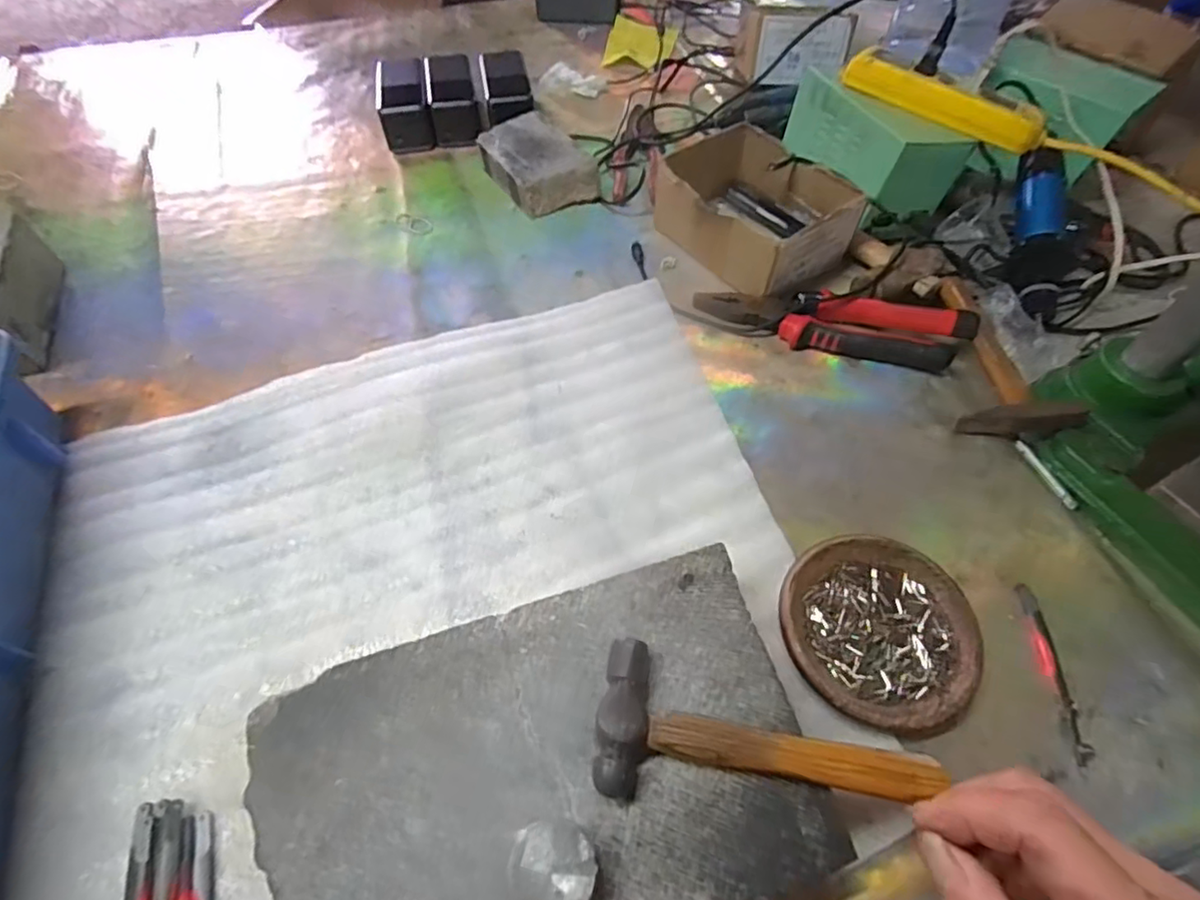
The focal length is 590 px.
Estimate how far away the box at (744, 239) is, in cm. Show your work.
Edges: (661, 157), (840, 262)
Physical span ≈ 19.7 cm
Span in pixels = √((840 − 661)² + (262 − 157)²) = 208 px
Distance = focal length × physical span / span in pixels = 590 × 19.7 / 208 = 55.9 cm
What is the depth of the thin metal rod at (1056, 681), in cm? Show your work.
Edges: (1020, 583), (1087, 765)
Physical span ≈ 11.3 cm
Span in pixels = √((1087 − 1020)² + (765 − 583)²) = 194 px
Distance = focal length × physical span / span in pixels = 590 × 11.3 / 194 = 34.4 cm
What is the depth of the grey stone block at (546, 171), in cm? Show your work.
Edges: (508, 120), (586, 203)
Physical span ≈ 12.1 cm
Span in pixels = √((586 − 508)² + (203 − 120)²) = 114 px
Distance = focal length × physical span / span in pixels = 590 × 12.1 / 114 = 62.6 cm
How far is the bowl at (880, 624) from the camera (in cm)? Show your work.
Edges: (782, 636), (982, 636)
Physical span ≈ 11.9 cm
Span in pixels = 982 − 782 = 200 px
Distance = focal length × physical span / span in pixels = 590 × 11.9 / 200 = 35.1 cm
